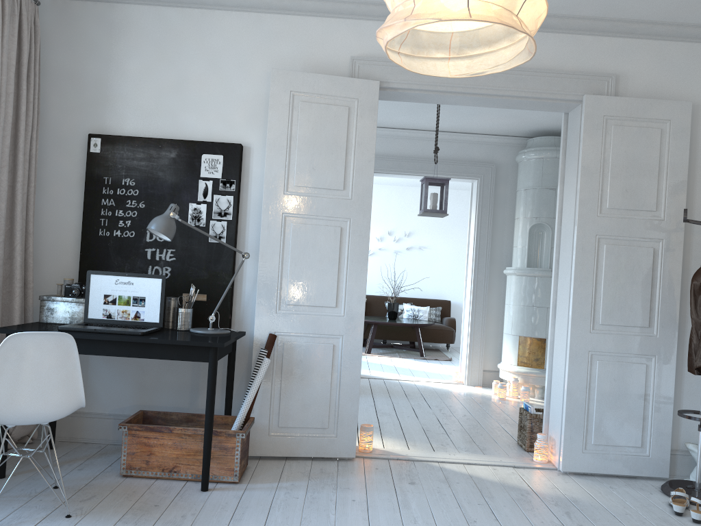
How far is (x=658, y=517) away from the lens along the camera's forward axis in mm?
3119

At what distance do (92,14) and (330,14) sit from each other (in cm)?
149

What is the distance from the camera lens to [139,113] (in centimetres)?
380

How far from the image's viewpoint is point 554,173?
6.29 meters

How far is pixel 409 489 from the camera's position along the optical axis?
330 centimetres

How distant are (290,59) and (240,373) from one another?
1998 mm

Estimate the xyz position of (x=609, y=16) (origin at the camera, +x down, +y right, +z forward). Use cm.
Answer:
(-157, 158, 370)

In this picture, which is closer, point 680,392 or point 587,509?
point 587,509

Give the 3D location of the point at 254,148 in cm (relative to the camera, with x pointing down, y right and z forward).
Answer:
(-79, -60, 381)

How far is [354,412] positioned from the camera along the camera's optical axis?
3.73 metres

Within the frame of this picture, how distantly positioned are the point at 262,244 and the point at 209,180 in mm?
540

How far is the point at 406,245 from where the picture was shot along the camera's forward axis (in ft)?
35.5

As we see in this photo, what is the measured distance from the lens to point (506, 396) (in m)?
6.25

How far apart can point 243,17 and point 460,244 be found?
24.9 ft

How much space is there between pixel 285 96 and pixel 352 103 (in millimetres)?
407

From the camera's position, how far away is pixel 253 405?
350 cm

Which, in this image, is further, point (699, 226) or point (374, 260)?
point (374, 260)

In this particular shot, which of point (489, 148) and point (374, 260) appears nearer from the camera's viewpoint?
point (489, 148)

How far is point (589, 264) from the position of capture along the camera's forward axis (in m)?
3.74

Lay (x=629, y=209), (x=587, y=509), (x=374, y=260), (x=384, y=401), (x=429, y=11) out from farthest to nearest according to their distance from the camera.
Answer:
(x=374, y=260), (x=384, y=401), (x=629, y=209), (x=587, y=509), (x=429, y=11)

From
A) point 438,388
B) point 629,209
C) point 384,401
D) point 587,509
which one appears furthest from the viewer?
point 438,388

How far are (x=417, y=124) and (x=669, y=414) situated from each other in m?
3.93

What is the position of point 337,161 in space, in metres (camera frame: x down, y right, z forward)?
(-0.69, -0.08, 3.71)
